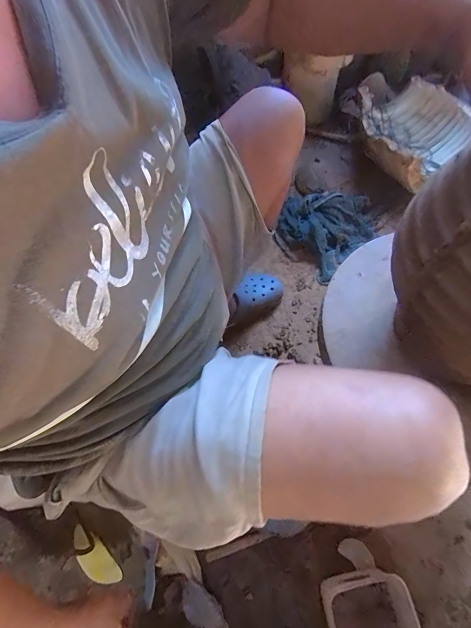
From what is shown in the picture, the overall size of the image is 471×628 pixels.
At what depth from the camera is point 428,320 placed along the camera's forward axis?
344mm

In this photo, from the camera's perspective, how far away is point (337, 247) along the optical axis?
34.97 inches

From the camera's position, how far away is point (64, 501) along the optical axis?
0.342 meters

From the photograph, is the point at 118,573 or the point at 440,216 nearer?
the point at 440,216

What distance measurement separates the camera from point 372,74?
1087mm

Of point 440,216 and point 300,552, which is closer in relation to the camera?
point 440,216

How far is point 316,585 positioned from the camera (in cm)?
57.5

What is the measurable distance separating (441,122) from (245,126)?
90.1 cm

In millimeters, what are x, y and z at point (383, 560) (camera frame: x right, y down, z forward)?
(272, 454, 600)

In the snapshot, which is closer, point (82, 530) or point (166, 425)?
point (166, 425)

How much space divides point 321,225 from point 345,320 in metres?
0.452

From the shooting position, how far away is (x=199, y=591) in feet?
1.871

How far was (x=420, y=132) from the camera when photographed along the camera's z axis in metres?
1.109

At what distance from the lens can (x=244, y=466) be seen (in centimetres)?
27.5

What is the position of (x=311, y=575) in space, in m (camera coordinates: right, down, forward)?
(0.135, 0.467, 0.583)

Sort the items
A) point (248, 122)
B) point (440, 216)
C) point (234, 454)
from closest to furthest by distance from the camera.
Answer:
point (234, 454), point (440, 216), point (248, 122)

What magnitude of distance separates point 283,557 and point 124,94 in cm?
72.1

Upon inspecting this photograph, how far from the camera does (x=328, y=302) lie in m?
0.542

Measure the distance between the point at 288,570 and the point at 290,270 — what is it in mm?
662

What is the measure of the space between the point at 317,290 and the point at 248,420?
636 millimetres

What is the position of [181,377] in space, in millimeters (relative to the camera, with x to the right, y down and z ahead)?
(-57, 67, 347)

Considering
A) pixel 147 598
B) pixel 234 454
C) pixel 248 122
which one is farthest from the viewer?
pixel 147 598

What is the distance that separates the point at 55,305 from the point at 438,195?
35.5 centimetres
